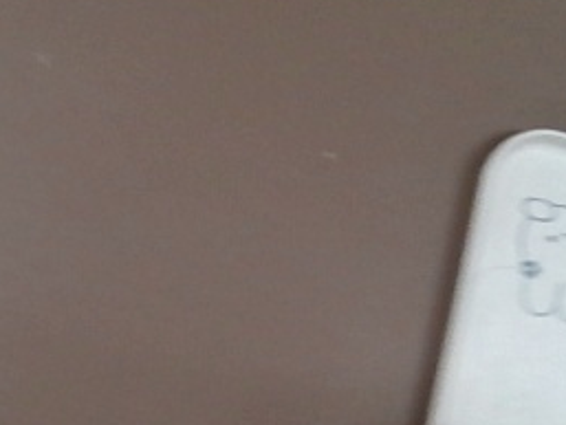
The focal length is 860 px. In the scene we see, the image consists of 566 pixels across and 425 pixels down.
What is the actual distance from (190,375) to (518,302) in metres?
0.18

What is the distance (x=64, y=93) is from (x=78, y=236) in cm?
7.7

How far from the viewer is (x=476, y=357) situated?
0.47 metres

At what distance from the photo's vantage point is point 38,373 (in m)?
0.43

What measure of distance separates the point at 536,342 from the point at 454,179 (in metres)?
0.10

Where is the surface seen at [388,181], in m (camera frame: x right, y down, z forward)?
(0.056, -0.016, 0.476)

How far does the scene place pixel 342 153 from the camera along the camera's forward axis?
474 millimetres

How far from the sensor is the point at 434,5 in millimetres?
491

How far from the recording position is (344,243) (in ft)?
1.54

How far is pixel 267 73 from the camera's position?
0.47m

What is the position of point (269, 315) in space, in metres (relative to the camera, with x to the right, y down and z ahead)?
(-0.008, 0.056, 0.458)

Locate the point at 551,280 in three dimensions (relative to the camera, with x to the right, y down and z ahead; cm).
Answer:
(14.4, 3.8, 48.2)

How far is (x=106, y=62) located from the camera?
0.46 metres

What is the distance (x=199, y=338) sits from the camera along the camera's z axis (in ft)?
1.48

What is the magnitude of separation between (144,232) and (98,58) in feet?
0.32

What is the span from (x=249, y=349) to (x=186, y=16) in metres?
0.18

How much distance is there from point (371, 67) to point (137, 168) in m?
0.14

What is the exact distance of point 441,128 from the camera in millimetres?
484
